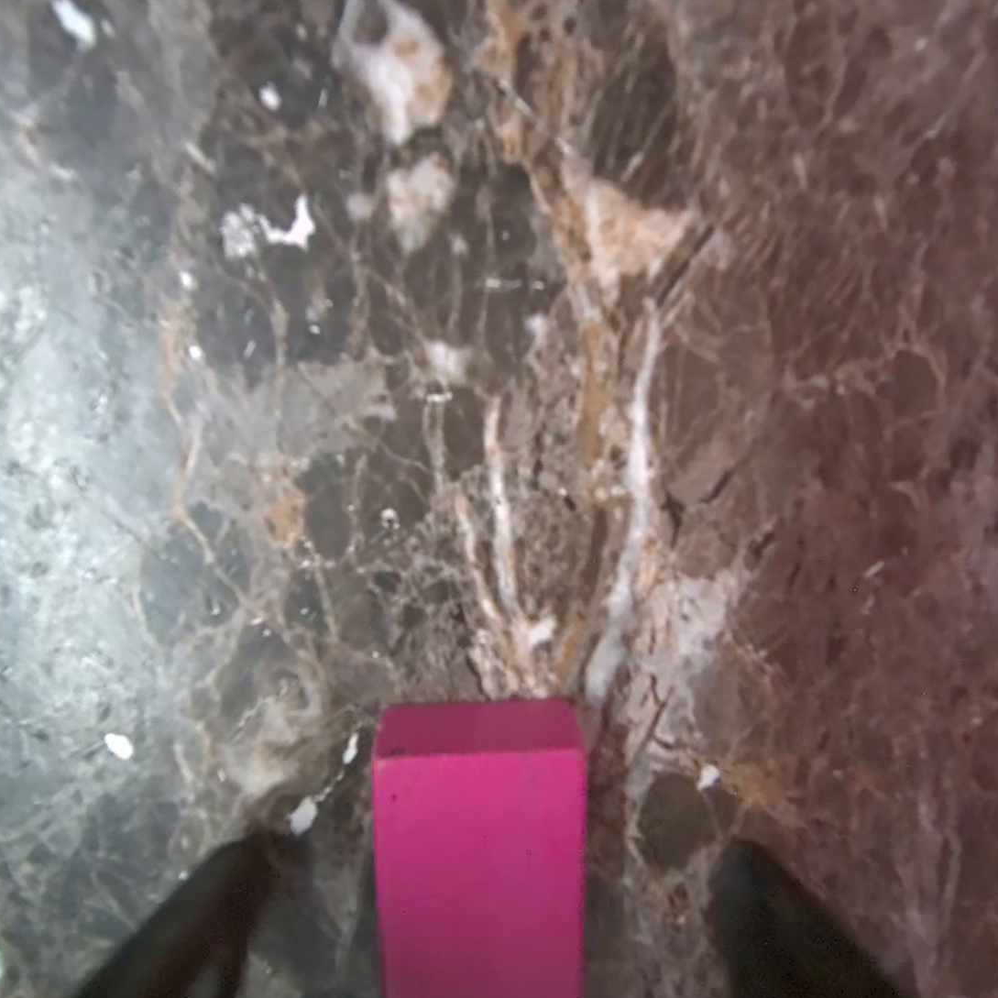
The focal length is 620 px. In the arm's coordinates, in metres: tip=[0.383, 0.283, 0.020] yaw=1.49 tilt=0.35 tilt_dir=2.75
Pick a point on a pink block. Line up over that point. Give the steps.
Pink block: at (479, 769)
Where the gripper would land: (484, 871)
Error right in the picture: about -0.003 m
Error up in the picture: about 0.022 m
Picture right, in the arm's axes = (cos(yaw), sin(yaw)) = (cos(1.49), sin(1.49)) = (0.081, 0.997)
Picture up, in the arm's axes = (-sin(yaw), cos(yaw)) = (-0.997, 0.081)
Move = error right * picture right + error up * picture up = -0.003 * (0.081, 0.997) + 0.022 * (-0.997, 0.081) = (-0.022, -0.001) m
Target = tip + move = (0.383, 0.283) + (-0.022, -0.001) = (0.361, 0.282) m
Length of the move = sqrt((-0.022)^2 + (-0.001)^2) = 0.022 m
Lined up before the move (within 0.02 m)? 0.022 >= 0.02, so no
